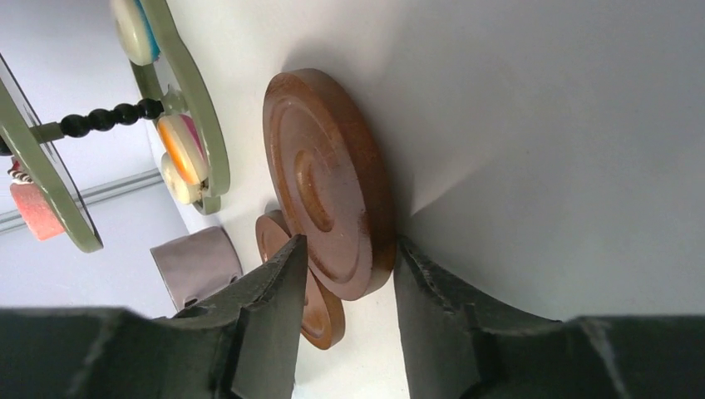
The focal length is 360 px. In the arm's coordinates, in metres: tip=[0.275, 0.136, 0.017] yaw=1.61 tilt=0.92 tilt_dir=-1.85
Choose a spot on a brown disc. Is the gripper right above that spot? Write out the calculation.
Brown disc: pixel (327, 165)
Going straight down, the gripper lands at: (351, 240)
Offset right in the image: about -0.017 m
Offset up in the image: about 0.028 m
Image right, in the arm's axes = (cos(yaw), sin(yaw)) = (cos(1.61), sin(1.61)) = (-0.039, 0.999)
Image up, in the arm's axes = (-sin(yaw), cos(yaw)) = (-0.999, -0.039)
Move = offset right * image right + offset up * image up = -0.017 * (-0.039, 0.999) + 0.028 * (-0.999, -0.039) = (-0.027, -0.018) m
New position = tip + move = (0.275, 0.136) + (-0.027, -0.018) = (0.248, 0.118) m
Distance to move = sqrt((-0.027)^2 + (-0.018)^2) = 0.032 m
Lined up (within 0.02 m)? 0.032 >= 0.02, so no
